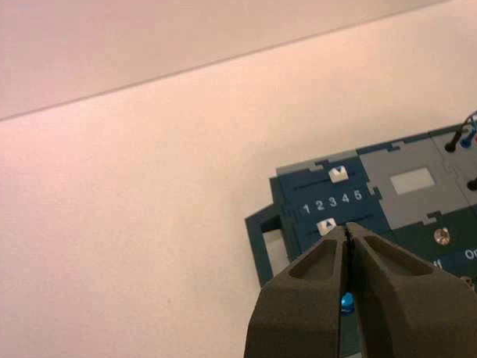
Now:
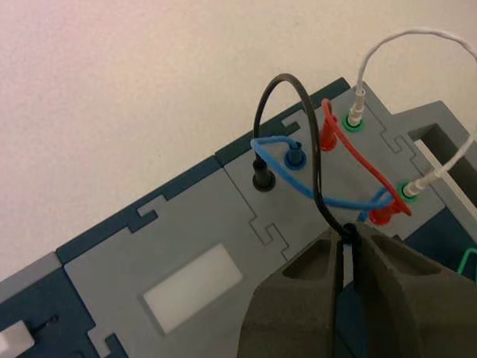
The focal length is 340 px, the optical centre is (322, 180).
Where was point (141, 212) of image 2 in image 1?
[393, 145]
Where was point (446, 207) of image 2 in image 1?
out of view
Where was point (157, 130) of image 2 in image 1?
[372, 128]
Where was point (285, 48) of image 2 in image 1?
[446, 105]
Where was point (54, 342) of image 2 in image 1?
[352, 182]
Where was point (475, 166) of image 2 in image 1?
out of view
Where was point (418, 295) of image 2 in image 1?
on the gripper
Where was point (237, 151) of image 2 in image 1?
[438, 133]
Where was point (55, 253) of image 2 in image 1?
[355, 150]
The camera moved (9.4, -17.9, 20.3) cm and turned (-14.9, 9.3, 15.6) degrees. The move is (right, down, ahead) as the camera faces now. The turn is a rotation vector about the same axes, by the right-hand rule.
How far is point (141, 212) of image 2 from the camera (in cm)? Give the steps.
Match in image 1: (393, 145)
Lens distortion: small
With the camera's turn undone = (393, 145) rotated by (14.9, -9.3, -15.6) degrees = (315, 42)
Shift in x = 315 - 141 = 174 px
Pixels from centre = 315 - 322 = -7 px
Depth = (focal length · move right - pixels from centre · move ahead) / shift = (340 · 9.4 - (-7) · 20.3) / 174 = (3196 - (-142.1)) / 174 = 3338.1 / 174 = 19.2 cm
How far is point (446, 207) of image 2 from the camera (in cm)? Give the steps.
Match in image 1: out of view, so can't triangulate
Depth ≈ 21.1 cm
